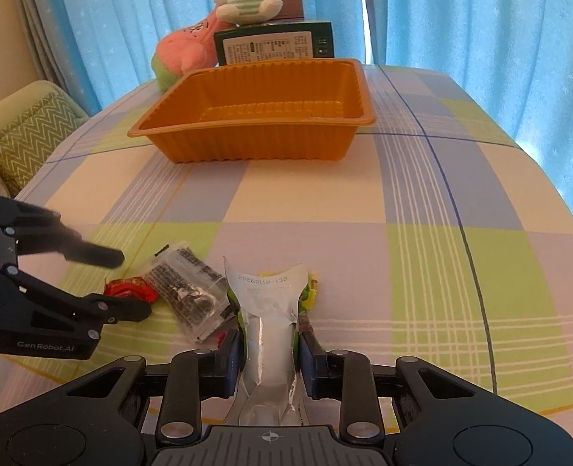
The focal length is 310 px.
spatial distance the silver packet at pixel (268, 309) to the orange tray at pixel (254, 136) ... 23 cm
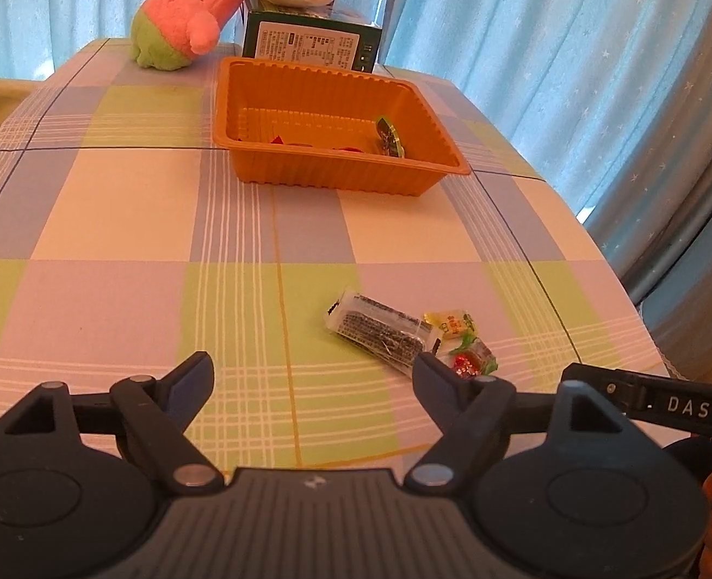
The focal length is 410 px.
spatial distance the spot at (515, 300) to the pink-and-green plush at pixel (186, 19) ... 59 cm
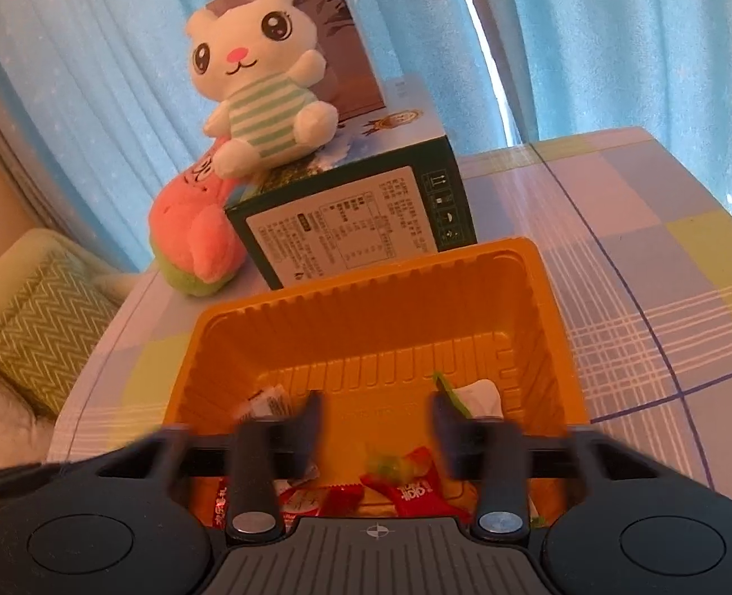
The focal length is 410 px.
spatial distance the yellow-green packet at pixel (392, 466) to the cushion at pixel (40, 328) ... 109 cm
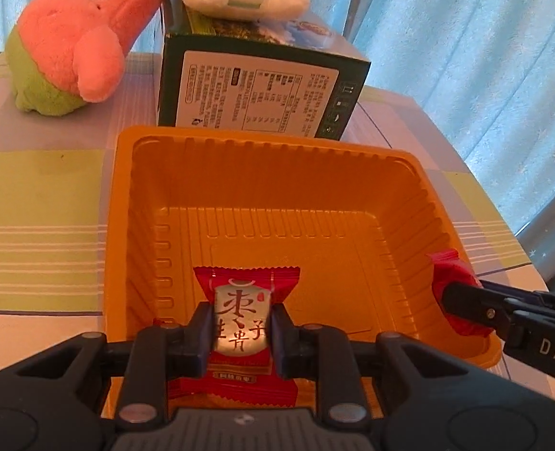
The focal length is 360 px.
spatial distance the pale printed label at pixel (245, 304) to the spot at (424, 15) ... 67 cm
